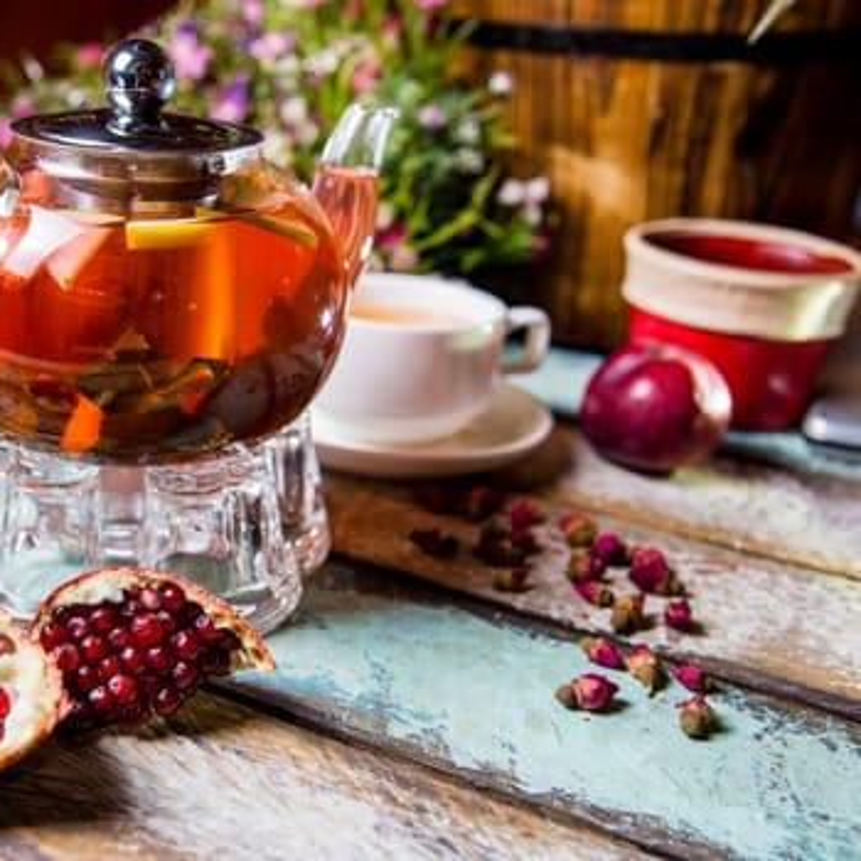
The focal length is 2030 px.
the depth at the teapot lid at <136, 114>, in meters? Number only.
0.626
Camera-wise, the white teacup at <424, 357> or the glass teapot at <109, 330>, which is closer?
glass teapot
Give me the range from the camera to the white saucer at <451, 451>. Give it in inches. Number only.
30.3
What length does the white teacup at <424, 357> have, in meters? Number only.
0.093
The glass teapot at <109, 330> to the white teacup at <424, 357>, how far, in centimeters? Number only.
18.1
